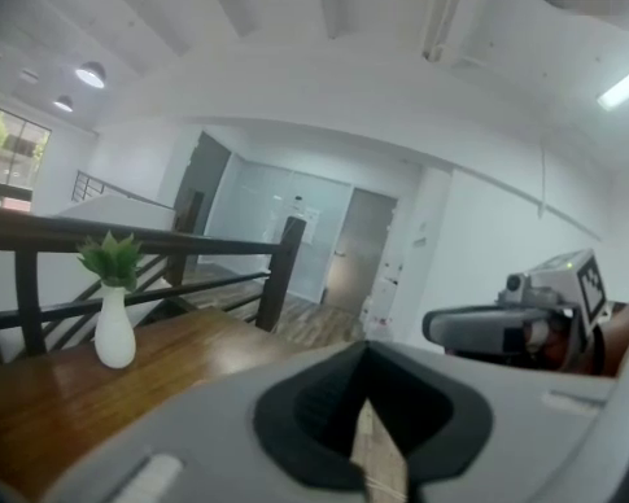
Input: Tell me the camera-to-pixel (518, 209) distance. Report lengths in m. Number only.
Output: 1.23
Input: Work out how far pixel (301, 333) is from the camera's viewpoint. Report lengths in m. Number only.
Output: 2.42
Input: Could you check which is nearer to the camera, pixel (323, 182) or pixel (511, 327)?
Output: pixel (511, 327)
